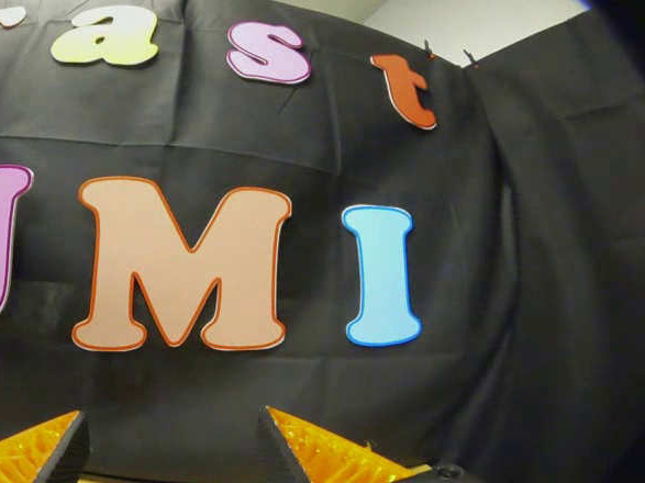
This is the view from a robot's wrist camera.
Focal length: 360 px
Let me know whether the surface at column 64, row 134 is farther from the camera than 0.9 m.
Nope.
Tell me whether the surface at column 309, row 226 is closer to the camera than the surface at column 379, row 120.
Yep.
What depth would a depth sensor at the camera report for the surface at column 322, row 55? Use m. Number only.
0.868
Looking at this photo, what's the depth of the surface at column 226, row 71? Use m. Number only.
0.706
what depth is the surface at column 311, row 419 at
Use m. Number only.
0.596
Tell me if the surface at column 375, row 344 is nearer to the camera than 0.45 m.
Nope.
need distance the surface at column 379, row 120 to the surface at column 226, row 71
Use m. Number only.
0.394
